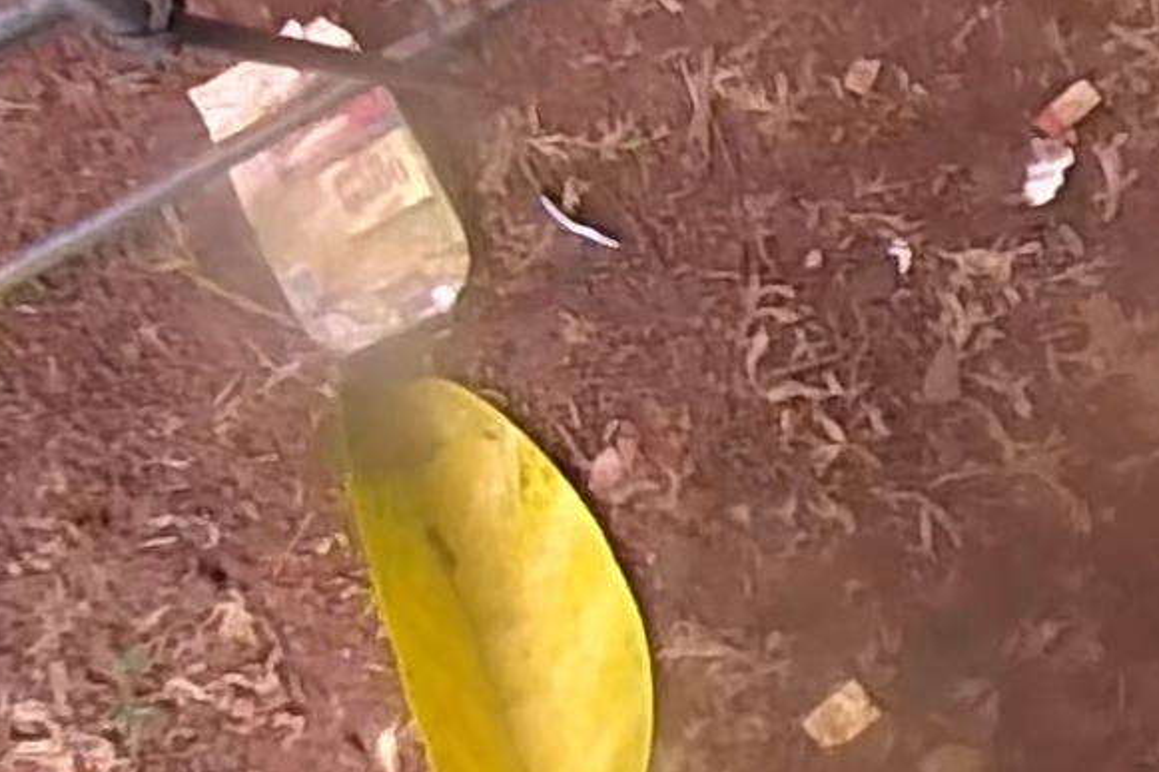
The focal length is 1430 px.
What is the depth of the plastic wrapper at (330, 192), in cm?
48.7
